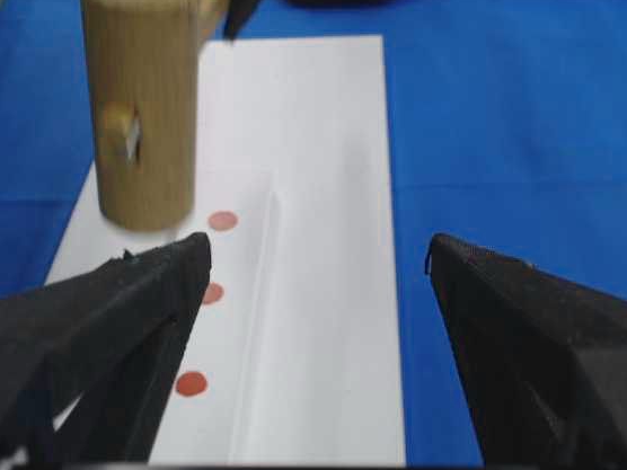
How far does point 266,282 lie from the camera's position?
454 mm

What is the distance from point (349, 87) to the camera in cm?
60.6

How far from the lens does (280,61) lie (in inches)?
25.10

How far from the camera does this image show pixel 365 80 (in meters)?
0.61

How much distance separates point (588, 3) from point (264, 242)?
42.7cm

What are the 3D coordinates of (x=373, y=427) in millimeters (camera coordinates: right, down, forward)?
(31, 101, 380)

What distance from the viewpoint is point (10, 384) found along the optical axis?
0.09 meters

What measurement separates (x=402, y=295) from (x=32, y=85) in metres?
0.40

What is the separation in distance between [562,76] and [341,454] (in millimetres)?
395

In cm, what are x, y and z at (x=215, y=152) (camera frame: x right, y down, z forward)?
(-7.4, -6.3, 55.4)

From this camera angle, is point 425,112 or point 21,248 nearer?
point 21,248

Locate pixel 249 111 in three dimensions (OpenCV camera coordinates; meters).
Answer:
(-0.052, -0.101, 0.590)

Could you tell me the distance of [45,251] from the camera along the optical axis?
1.626 ft

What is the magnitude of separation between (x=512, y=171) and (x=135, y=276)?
442mm

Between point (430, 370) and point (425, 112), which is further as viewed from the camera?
point (425, 112)

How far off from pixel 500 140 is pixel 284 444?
0.985ft

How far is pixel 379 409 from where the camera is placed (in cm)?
38.7

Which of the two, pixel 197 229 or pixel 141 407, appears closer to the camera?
pixel 141 407

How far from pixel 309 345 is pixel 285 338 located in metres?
0.01

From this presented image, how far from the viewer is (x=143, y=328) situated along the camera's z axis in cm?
12.6

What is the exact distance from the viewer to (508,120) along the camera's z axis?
22.52 inches

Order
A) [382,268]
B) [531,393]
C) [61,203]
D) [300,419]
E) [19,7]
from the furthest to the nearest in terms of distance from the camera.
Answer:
[19,7]
[61,203]
[382,268]
[300,419]
[531,393]

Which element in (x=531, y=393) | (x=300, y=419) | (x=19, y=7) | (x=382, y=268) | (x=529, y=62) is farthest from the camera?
(x=19, y=7)
